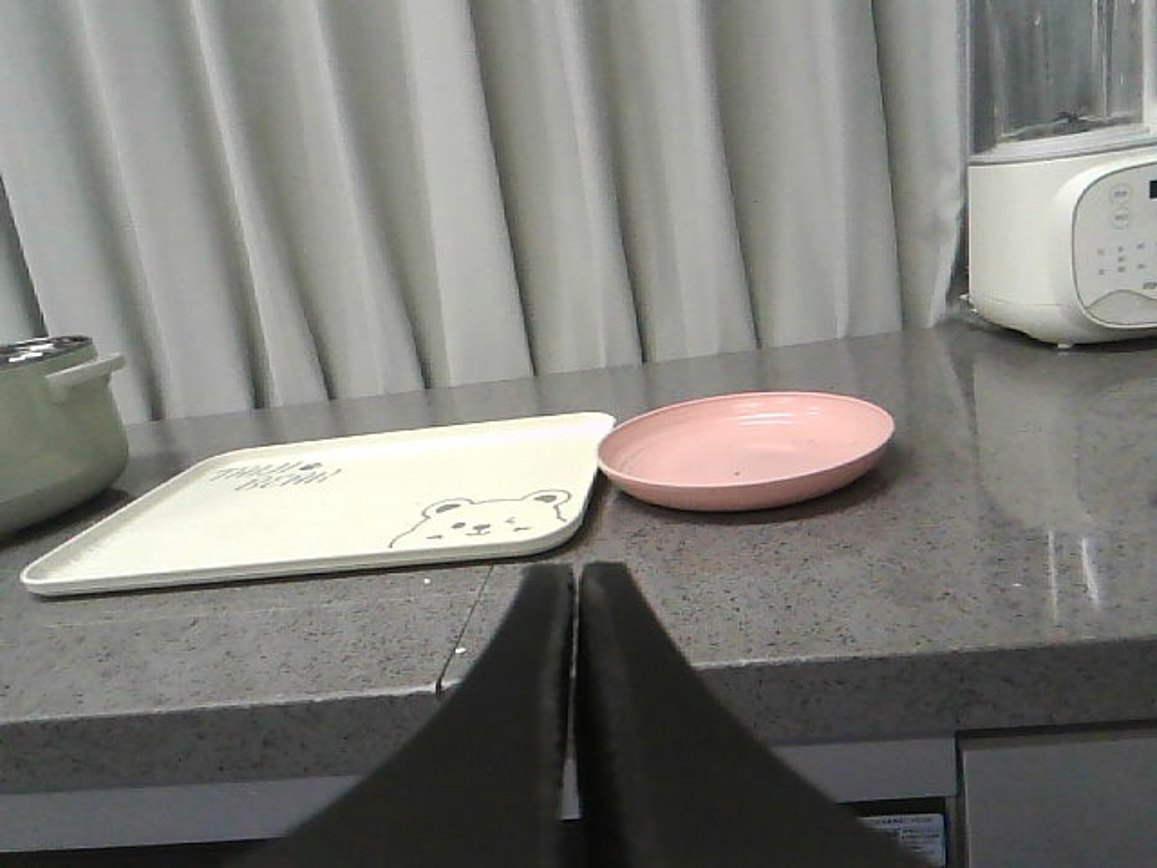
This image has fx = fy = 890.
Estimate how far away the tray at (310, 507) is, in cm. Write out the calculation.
Real size ≈ 36.8 cm
Endpoints: (86, 530), (592, 479)
Size in pixels = √((592 - 86)² + (530 - 479)²) = 509 px
Depth = focal length × real size / size in pixels = 890 × 36.8 / 509 = 64.3 cm
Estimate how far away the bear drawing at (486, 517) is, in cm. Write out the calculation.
Real size ≈ 9.9 cm
Endpoints: (414, 524), (558, 512)
Size in pixels = √((558 - 414)² + (524 - 512)²) = 144 px
Depth = focal length × real size / size in pixels = 890 × 9.9 / 144 = 61.2 cm
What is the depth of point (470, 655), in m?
0.426
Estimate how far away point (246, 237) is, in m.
1.004
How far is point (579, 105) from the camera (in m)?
0.929
